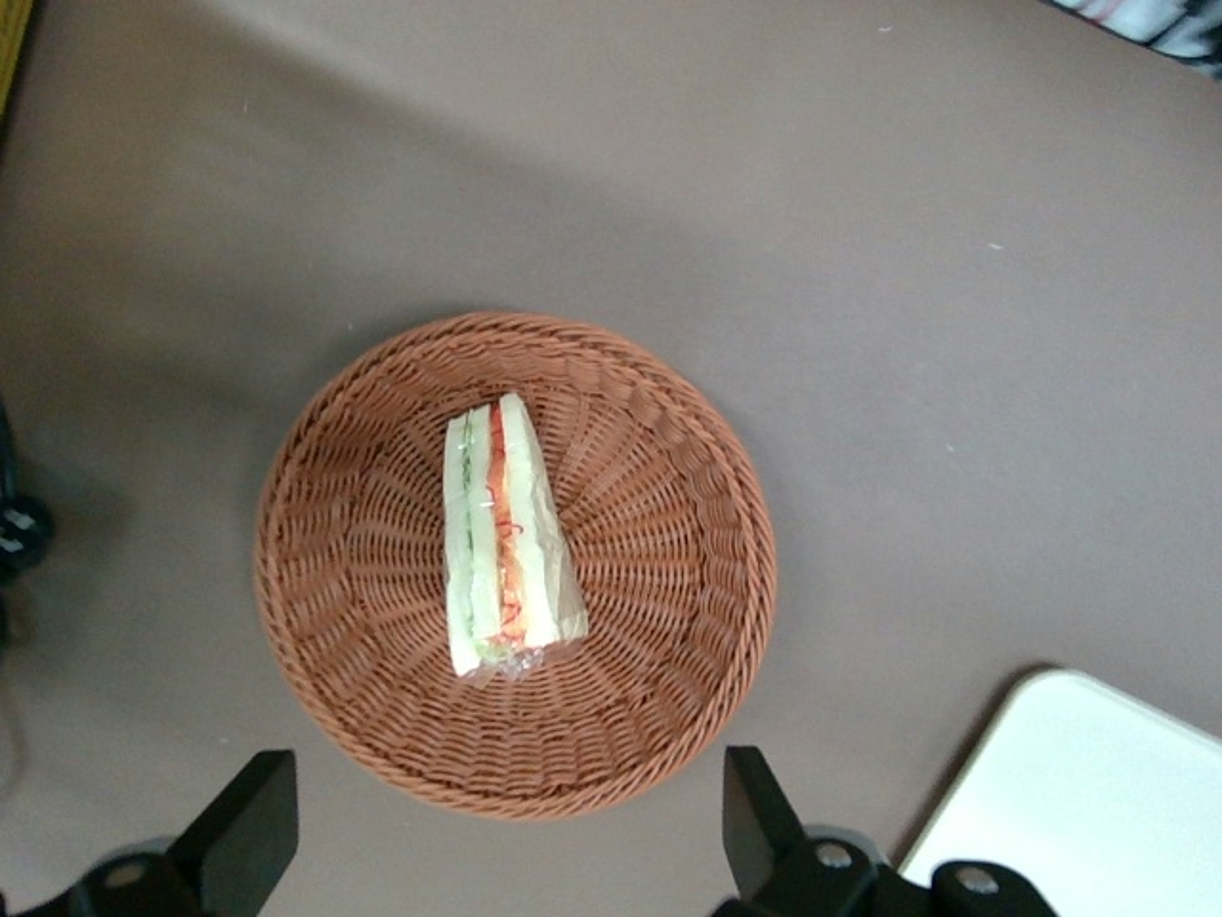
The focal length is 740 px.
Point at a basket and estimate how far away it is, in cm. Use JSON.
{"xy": [659, 669], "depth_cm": 46.5}
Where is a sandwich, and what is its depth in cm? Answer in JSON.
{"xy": [501, 541], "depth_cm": 36.7}
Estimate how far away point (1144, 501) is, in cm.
45.4
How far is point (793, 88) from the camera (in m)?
0.422
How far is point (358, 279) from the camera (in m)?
0.444
